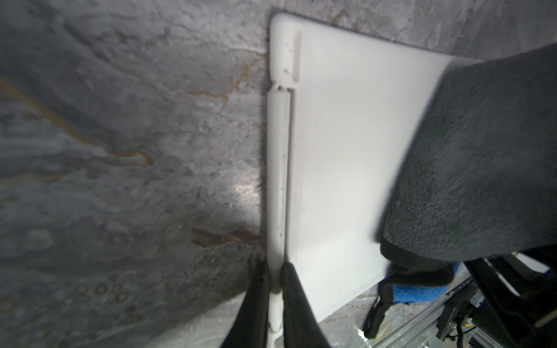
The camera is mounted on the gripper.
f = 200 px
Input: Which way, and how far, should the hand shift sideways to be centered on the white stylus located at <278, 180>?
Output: Right: 0.001 m.
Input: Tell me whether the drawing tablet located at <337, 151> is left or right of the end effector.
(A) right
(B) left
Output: A
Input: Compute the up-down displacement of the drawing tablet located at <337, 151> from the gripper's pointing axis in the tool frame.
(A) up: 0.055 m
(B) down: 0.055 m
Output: A
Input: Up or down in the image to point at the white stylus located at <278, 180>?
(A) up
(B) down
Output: A
